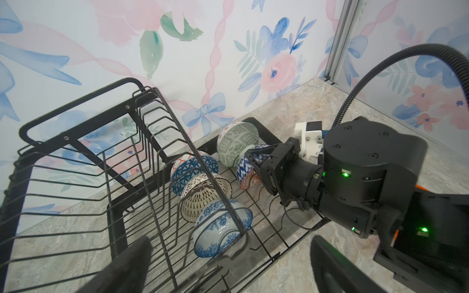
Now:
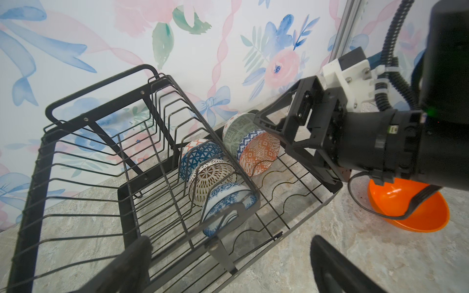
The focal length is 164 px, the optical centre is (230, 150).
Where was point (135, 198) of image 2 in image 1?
[126, 214]
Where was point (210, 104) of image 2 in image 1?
[204, 112]
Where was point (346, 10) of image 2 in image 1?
[344, 12]
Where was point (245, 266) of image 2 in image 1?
[242, 289]
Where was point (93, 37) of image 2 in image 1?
[75, 48]
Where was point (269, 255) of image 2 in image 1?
[267, 275]
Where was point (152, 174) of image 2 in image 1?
[142, 189]
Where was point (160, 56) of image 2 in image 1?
[149, 65]
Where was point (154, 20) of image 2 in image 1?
[140, 28]
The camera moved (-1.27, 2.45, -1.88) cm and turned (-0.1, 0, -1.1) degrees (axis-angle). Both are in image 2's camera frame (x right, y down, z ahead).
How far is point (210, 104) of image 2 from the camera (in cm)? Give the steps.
Same point in image 1: (204, 112)
Lens distortion: small
Corrected for the turn = (204, 112) rotated by (0.1, 0, 1.1) degrees = (205, 111)
Shift in y = 111 - 104 = 7 px, too small to triangulate
Depth ≈ 52.3 cm
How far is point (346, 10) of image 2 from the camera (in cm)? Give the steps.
Same point in image 1: (344, 12)
Lens distortion: small, but non-square pixels can throw off triangulation
Depth ≈ 51.9 cm
